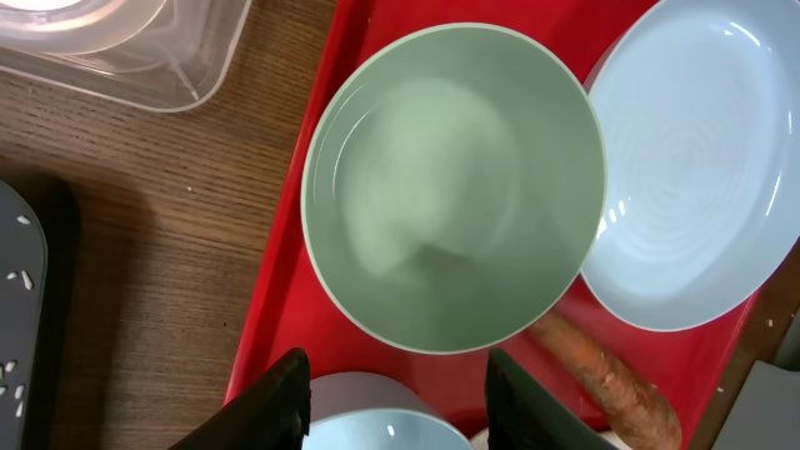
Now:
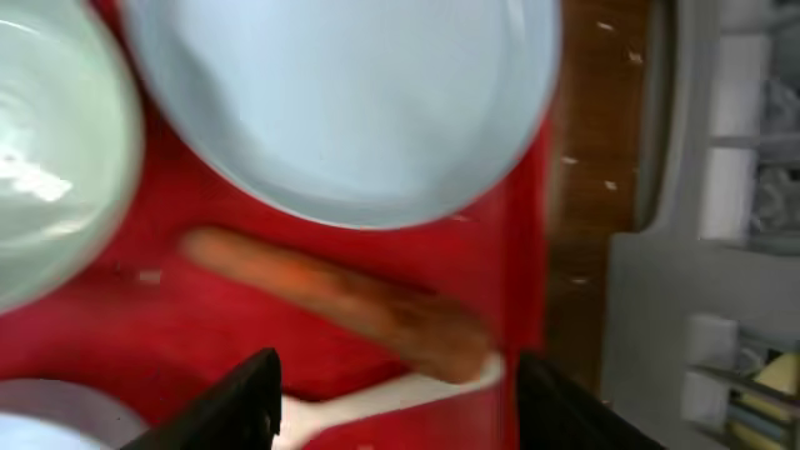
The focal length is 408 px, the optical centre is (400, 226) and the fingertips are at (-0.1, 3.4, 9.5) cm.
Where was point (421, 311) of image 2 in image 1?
[648, 397]
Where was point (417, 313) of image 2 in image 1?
[646, 397]
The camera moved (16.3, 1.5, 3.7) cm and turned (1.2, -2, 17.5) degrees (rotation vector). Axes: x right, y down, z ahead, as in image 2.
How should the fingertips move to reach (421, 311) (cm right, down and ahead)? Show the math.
In image 1: (648, 397)
Lens distortion: small
Corrected for the turn = (648, 397) rotated by (-1.2, 2, -17.5) degrees = (713, 324)
Parallax in x = 713 − 421 = 292 px
Pixels from centre = 713 − 400 = 313 px
Depth = (focal length × move right − pixels from centre × move ahead) / parallax = (408 × 16.3 − 313 × 3.7) / 292 = (6650.4 − 1158.1) / 292 = 5492.3 / 292 = 18.8 cm
Right of the camera = (x − centre x) × depth / focal length = (421 − 400) × 18.8 / 408 = 1.0 cm
Down from the camera = (y − centre y) × depth / focal length = (311 − 226) × 18.8 / 408 = 3.9 cm
From the fingertips = (right, down, depth) − fingertips = (1.0, 3.9, 18.8) − (-0.1, 3.4, 9.5) = (1.1, 0.5, 9.3) cm
Is that point where the fingertips would close? no
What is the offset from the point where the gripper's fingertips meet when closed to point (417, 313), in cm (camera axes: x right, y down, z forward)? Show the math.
In image 1: (646, 397)
Lens distortion: small
Corrected for the turn = (646, 397) rotated by (-1.2, 2, -17.5) degrees = (711, 324)
Parallax in x = 711 − 417 = 294 px
Pixels from centre = 711 − 400 = 311 px
Depth = (focal length × move right − pixels from centre × move ahead) / parallax = (408 × 16.3 − 311 × 3.7) / 294 = (6650.4 − 1150.7) / 294 = 5499.7 / 294 = 18.7 cm
Right of the camera = (x − centre x) × depth / focal length = (417 − 400) × 18.7 / 408 = 0.8 cm
Down from the camera = (y − centre y) × depth / focal length = (313 − 226) × 18.7 / 408 = 4.0 cm
From the fingertips = (right, down, depth) − fingertips = (0.8, 4.0, 18.7) − (-0.1, 3.4, 9.5) = (0.9, 0.6, 9.2) cm
Is that point where the fingertips would close? no
